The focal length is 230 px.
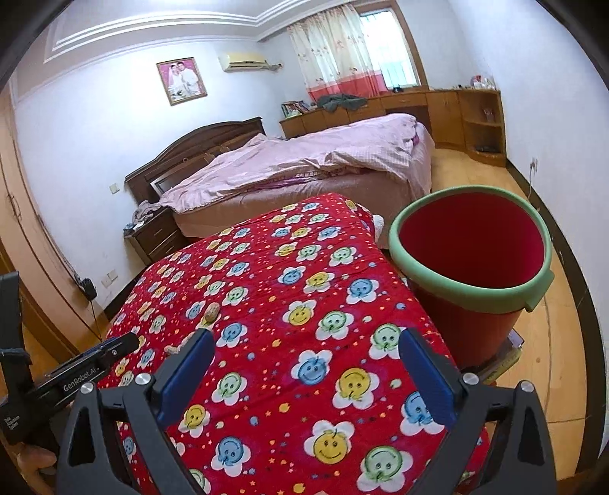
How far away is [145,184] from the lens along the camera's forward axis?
1778 millimetres

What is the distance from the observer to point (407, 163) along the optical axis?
790 mm

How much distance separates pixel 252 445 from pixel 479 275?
0.47 m

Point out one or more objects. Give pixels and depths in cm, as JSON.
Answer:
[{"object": "red bin", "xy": [472, 248], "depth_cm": 35.5}]

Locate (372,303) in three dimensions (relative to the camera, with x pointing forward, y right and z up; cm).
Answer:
(23.3, 6.9, -4.0)

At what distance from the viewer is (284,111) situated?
3.32m

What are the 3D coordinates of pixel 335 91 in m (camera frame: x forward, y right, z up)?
(2.819, 0.446, 2.617)

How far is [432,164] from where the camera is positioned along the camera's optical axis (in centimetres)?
201.1

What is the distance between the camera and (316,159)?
0.99 metres

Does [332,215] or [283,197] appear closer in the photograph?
[332,215]

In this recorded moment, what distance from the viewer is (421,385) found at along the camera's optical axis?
0.262ft

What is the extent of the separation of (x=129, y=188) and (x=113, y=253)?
626 millimetres

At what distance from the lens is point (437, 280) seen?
21.0 cm

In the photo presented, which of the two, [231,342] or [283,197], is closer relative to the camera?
[231,342]

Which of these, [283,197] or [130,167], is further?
[130,167]

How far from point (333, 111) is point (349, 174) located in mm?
2609

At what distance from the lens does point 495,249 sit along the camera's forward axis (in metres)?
0.32

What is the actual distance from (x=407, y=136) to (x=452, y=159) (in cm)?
137.0
